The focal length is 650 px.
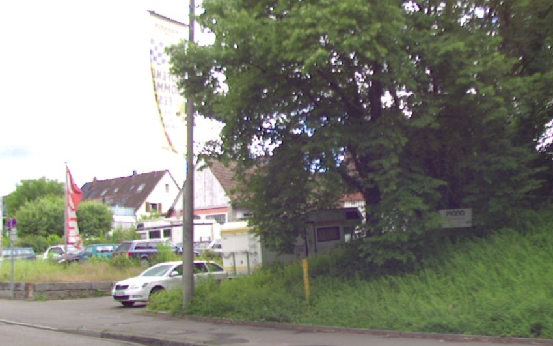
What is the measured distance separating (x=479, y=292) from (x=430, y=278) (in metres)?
2.45

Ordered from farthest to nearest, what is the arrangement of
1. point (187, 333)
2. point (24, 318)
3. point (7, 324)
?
point (24, 318)
point (7, 324)
point (187, 333)

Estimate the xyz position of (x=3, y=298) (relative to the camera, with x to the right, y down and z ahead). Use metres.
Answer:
(-11.28, 5.08, 27.35)

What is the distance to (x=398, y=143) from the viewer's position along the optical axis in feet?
48.1

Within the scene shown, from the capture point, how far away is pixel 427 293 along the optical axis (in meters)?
14.2

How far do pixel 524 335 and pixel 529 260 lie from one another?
343cm

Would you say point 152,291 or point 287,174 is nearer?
point 287,174

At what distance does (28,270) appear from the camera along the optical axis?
31.0 m

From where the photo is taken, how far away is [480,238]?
55.0 feet

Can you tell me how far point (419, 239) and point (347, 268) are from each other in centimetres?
327

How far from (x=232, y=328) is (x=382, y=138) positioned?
17.6ft

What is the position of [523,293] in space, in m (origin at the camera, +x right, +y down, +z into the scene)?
(4.69, 2.20, 11.85)

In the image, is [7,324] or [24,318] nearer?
[7,324]

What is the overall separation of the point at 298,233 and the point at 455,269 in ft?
14.2

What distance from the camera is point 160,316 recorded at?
59.3 ft

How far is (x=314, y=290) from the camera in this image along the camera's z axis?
16299 millimetres

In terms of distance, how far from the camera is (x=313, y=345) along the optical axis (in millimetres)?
11168

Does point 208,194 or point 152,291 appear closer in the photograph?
point 152,291

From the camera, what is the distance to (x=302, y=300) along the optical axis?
16.0 m

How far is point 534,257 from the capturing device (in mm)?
14320

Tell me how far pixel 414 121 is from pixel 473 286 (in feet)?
12.5

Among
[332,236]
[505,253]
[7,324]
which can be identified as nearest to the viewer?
[505,253]

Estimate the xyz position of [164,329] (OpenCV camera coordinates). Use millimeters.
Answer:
(-2519, 3437, 14593)
